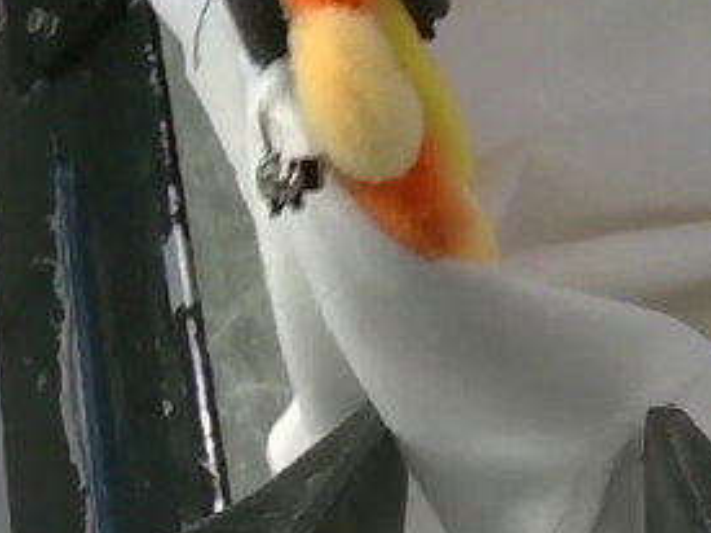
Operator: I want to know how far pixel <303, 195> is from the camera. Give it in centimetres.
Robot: It's about 12.1 centimetres away.
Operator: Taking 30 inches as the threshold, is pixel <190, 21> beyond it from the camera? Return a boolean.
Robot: False
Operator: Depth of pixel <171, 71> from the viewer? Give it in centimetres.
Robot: Maybe 43.6 centimetres.
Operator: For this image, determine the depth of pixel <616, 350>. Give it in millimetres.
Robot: Depth: 136 millimetres.
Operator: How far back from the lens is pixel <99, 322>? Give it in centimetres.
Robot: 43.5 centimetres or so.
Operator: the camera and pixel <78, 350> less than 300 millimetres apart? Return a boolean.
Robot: False
